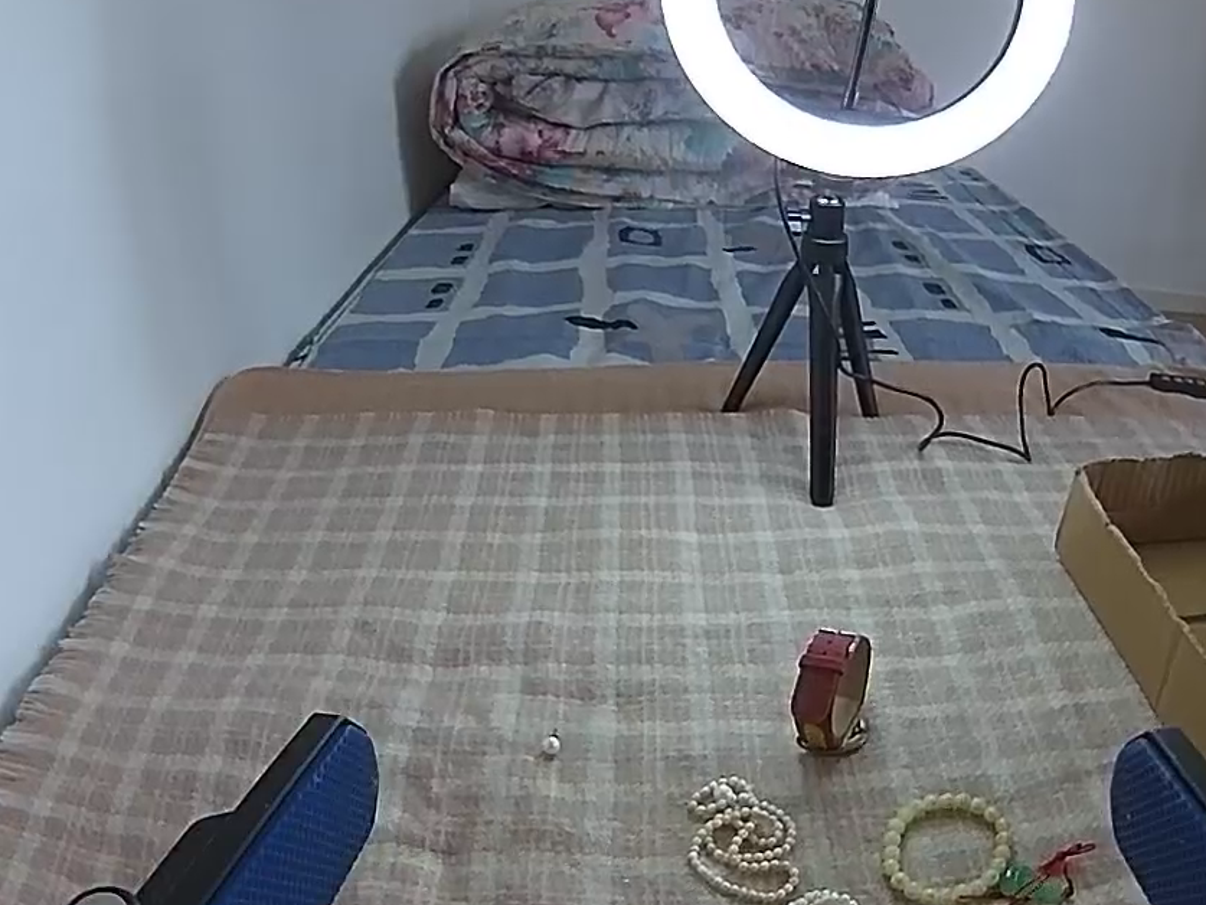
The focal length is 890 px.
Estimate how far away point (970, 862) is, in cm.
35.4
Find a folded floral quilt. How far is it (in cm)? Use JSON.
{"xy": [590, 116], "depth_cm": 120.4}
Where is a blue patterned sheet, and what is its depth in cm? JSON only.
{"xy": [734, 274], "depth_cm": 103.3}
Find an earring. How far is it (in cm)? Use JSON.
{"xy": [554, 750], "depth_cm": 39.8}
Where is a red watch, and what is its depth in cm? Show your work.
Pixel: (834, 692)
Endpoints: (825, 756), (833, 629)
Apparent span = √((833 − 825)² + (756 − 629)²) = 127 px
Real span ≈ 6.0 cm
Distance from the camera = focal length × real span / apparent span = 890 × 6.0 / 127 = 42.0 cm
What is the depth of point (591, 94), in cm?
118.8
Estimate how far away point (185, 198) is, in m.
0.581
